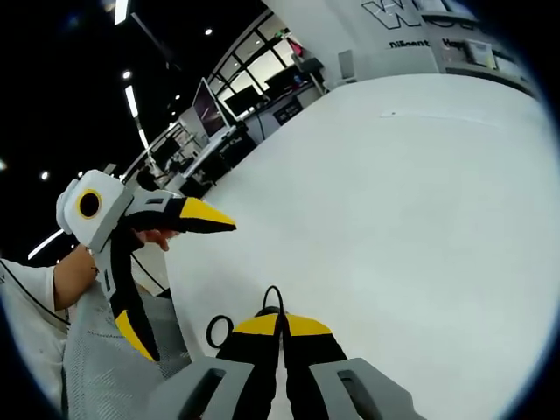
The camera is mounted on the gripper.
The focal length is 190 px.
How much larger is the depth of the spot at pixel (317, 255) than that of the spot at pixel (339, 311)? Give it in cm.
5.3 centimetres
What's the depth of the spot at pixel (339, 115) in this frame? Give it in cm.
44.6 centimetres
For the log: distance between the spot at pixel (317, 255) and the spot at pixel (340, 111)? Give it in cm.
47.8 centimetres
